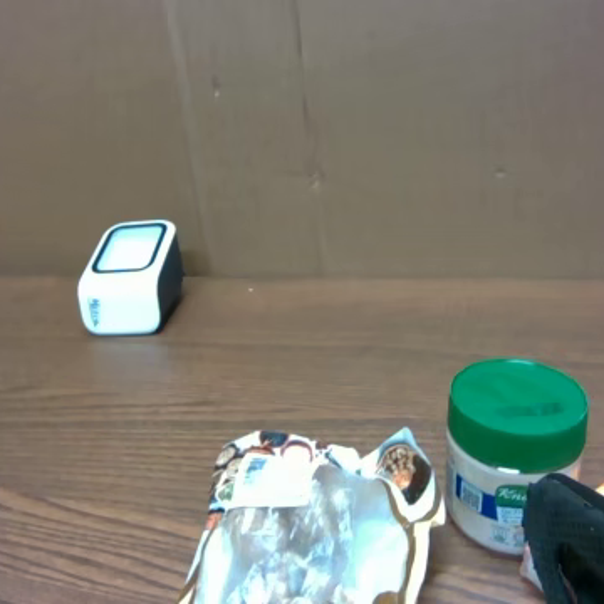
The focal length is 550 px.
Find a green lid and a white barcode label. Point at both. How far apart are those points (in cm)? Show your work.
Green lid: at (519, 403), depth ≈ 26.9 cm
White barcode label: at (272, 480), depth ≈ 30.8 cm
Offset across the image ≈ 13.2 cm
Depth offset = 30.8 - 26.9 = 3.9 cm
Straight-line distance = √(offset across the image² + depth offset²) = √(13.2² + 3.9²) = 13.8 cm
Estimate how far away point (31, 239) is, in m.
0.79
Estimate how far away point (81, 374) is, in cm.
51.9
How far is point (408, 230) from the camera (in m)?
0.61
